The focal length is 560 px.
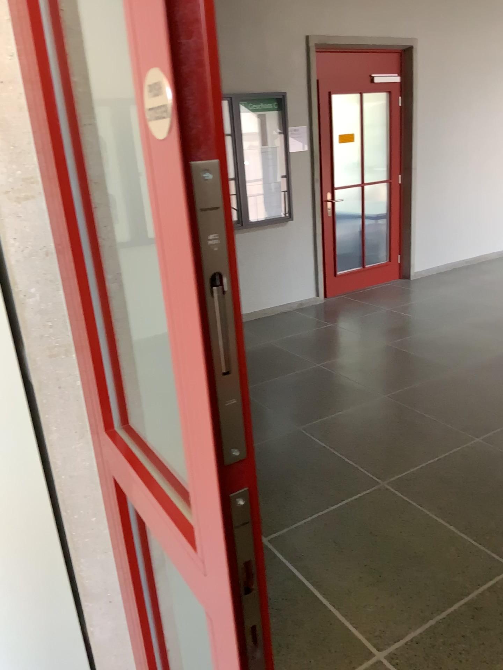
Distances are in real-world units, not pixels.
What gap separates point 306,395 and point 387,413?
562 mm

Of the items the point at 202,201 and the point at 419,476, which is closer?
the point at 202,201

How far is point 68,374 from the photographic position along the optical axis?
1.12 metres

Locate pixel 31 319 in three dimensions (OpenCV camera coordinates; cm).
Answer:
(-43, -2, 110)

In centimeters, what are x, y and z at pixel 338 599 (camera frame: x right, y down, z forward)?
(32, 98, 201)

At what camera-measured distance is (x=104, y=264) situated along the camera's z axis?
1058mm

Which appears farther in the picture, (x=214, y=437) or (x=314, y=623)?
(x=314, y=623)

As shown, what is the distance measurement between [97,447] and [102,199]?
0.48 m

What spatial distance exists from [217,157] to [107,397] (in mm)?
622

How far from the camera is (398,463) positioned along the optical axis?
9.23 ft

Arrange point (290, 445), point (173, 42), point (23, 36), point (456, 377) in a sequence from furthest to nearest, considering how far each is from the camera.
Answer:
1. point (456, 377)
2. point (290, 445)
3. point (23, 36)
4. point (173, 42)

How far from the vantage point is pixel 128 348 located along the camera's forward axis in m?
1.14

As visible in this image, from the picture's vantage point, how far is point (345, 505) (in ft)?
8.29

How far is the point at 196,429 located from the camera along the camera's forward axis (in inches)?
24.0

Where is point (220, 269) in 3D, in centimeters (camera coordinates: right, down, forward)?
(-3, -6, 55)

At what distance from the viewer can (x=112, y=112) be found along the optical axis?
114cm

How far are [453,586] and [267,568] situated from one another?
69cm

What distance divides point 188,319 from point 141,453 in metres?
0.49

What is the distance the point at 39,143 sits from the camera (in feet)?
3.07

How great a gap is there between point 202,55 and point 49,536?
3.98ft

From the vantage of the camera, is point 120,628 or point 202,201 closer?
point 202,201

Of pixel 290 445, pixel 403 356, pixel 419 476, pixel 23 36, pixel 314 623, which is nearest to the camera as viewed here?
pixel 23 36

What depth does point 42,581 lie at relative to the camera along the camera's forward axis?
1.35 metres
